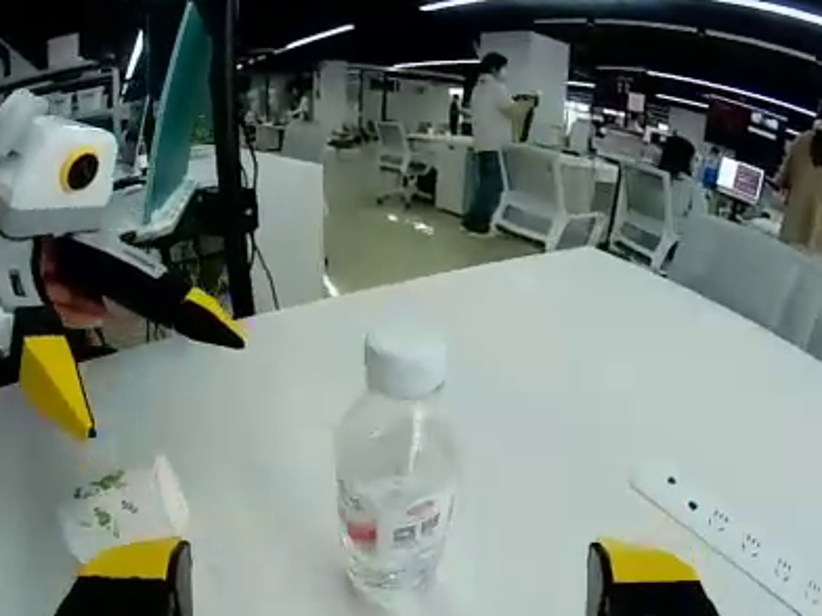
Q: If a sonar at the camera pinged, whose echo would come back first, the cap at column 405, row 357 or the white power strip?
A: the cap
Q: With y measured upward from the image's bottom edge, which of the white power strip or the cap at column 405, row 357 comes first when sorting by y descending?
A: the cap
Q: Does nudging the white power strip toward the left edge of the picture mean closing in on the cap at column 405, row 357 sideways?
A: yes
Q: Suppose someone at the camera is told the bottle at column 395, row 436 is rightward of the white power strip. Were they told the truth?
A: no
Q: Claim one: the cap at column 405, row 357 is bigger than the bottle at column 395, row 436. Claim two: the bottle at column 395, row 436 is bigger than the cap at column 405, row 357. Which claim is true, claim two or claim one?
A: claim two
Q: If someone said the bottle at column 395, row 436 is farther from the camera than the white power strip, would they be wrong or right?
A: wrong
